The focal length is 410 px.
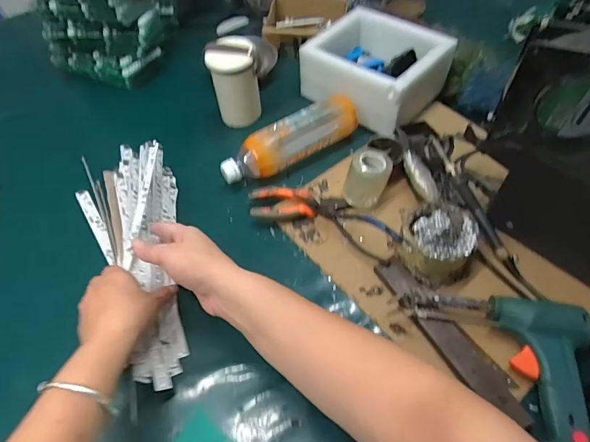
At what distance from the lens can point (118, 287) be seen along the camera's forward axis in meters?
0.42

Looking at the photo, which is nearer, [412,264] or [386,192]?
[412,264]

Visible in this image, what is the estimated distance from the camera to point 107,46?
0.70m

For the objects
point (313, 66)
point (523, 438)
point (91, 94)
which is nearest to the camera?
point (523, 438)

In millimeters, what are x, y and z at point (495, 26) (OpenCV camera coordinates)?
(422, -412, 870)

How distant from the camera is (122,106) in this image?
79.5cm

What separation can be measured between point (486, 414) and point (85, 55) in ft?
2.62

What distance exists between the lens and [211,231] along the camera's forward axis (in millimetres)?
571

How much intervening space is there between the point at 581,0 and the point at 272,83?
1.553 ft

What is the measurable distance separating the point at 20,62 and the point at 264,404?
833 millimetres

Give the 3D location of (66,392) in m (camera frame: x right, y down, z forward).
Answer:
(-0.178, 0.133, 0.316)

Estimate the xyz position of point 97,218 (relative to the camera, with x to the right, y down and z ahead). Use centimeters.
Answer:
(-28.3, -0.4, 57.3)

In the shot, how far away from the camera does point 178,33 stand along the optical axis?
2.757 ft

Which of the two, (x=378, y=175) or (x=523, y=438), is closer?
(x=523, y=438)

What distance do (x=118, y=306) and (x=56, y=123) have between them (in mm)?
536

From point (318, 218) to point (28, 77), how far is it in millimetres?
682

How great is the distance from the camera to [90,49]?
2.334ft

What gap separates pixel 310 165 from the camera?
0.63 meters

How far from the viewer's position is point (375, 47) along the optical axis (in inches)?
28.01

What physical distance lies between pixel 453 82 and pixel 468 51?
0.06m

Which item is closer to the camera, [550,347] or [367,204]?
[550,347]

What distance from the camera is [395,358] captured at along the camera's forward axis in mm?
325

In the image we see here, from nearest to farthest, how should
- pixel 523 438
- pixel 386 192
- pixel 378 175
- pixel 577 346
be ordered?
1. pixel 523 438
2. pixel 577 346
3. pixel 378 175
4. pixel 386 192
